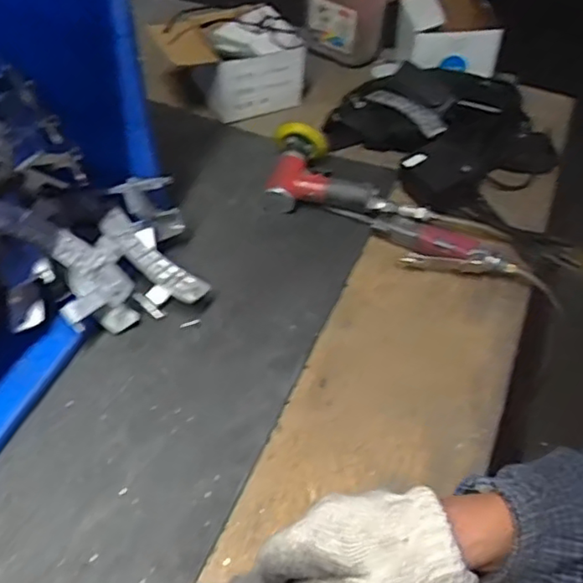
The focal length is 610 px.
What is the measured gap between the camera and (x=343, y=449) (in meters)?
0.567

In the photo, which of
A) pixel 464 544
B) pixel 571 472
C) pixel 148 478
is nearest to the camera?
pixel 464 544

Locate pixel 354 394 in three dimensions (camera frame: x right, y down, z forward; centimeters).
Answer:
(6.3, 10.3, 60.5)

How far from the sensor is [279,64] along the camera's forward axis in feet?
2.824

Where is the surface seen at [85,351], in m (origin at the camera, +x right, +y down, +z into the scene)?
(-0.216, 0.063, 0.634)

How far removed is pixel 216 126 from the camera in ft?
2.867

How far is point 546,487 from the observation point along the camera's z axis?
41.0cm

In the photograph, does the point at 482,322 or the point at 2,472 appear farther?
the point at 482,322

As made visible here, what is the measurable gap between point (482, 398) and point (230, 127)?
52.1cm

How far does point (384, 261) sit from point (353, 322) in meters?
0.094

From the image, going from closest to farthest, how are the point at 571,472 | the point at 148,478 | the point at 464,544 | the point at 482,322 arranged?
the point at 464,544, the point at 571,472, the point at 148,478, the point at 482,322

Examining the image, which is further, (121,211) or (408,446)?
(121,211)

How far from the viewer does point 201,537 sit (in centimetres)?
51.1

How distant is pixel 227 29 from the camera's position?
834mm

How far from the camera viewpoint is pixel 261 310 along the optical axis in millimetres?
665

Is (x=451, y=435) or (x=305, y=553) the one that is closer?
(x=305, y=553)

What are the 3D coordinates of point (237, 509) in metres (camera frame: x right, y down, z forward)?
(-0.047, 0.190, 0.528)

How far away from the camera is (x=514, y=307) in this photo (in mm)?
666

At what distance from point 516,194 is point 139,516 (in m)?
0.598

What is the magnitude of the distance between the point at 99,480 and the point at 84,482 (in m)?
0.013

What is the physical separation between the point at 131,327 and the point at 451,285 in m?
0.357

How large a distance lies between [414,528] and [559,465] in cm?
13.2

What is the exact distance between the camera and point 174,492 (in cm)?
54.1
